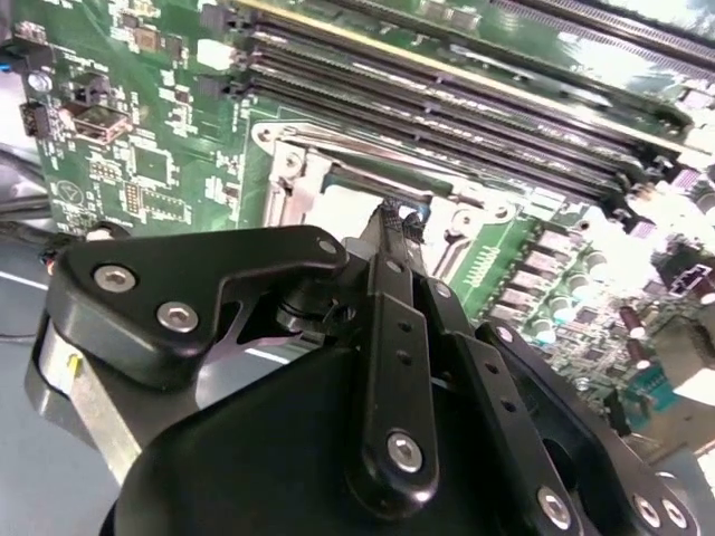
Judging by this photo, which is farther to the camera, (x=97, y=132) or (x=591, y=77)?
(x=97, y=132)

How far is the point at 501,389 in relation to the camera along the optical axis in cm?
8.6

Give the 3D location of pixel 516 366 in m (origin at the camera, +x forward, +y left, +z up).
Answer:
(0.107, -0.039, -0.025)

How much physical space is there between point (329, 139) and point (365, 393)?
0.371 ft

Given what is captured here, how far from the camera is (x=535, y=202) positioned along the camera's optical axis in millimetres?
165

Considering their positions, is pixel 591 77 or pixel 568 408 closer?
pixel 568 408

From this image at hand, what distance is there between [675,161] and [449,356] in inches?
3.89

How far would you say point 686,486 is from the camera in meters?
0.186

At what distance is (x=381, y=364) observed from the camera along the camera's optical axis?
7.7 centimetres

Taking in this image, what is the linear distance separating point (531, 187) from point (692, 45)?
5.9cm

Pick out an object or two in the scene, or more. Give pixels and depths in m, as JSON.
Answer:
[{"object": "shiny rod", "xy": [369, 149], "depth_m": 0.160}]

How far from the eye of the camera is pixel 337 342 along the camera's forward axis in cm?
10.3

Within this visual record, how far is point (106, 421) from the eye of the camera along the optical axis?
0.221 ft

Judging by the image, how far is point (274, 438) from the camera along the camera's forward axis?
64mm

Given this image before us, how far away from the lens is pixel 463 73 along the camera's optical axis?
4.36 inches

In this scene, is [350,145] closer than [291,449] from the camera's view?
No

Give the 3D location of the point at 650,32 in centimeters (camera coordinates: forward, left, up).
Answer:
(11.8, -8.0, 6.3)

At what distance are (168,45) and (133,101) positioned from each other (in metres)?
0.029
